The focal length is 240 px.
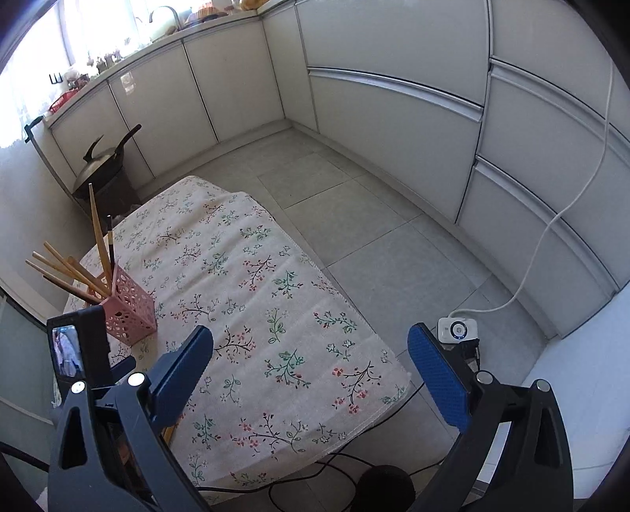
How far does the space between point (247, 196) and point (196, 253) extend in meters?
0.159

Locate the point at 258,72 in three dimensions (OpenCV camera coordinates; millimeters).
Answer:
(-274, -979, 961)

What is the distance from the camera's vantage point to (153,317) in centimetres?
31.6

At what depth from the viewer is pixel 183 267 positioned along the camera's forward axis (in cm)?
37.6

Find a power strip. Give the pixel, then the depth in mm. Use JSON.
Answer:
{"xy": [458, 328], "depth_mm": 442}

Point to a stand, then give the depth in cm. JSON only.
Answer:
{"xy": [121, 190], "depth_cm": 81.1}

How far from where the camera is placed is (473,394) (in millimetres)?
59

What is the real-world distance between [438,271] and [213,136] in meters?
1.233

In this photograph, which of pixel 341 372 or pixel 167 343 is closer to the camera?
pixel 341 372

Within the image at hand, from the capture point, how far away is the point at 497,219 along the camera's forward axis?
0.422 metres

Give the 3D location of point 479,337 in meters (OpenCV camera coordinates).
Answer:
(0.401, 0.183, 0.455)

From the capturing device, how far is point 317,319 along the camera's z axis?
0.282 meters

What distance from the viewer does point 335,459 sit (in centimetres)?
36.5

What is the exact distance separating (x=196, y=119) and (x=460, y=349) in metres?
1.397

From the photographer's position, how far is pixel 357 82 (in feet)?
1.924

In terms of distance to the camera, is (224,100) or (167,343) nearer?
(167,343)

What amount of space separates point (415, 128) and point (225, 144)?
41.57 inches

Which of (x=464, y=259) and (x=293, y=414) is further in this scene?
(x=464, y=259)

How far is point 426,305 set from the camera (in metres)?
0.540
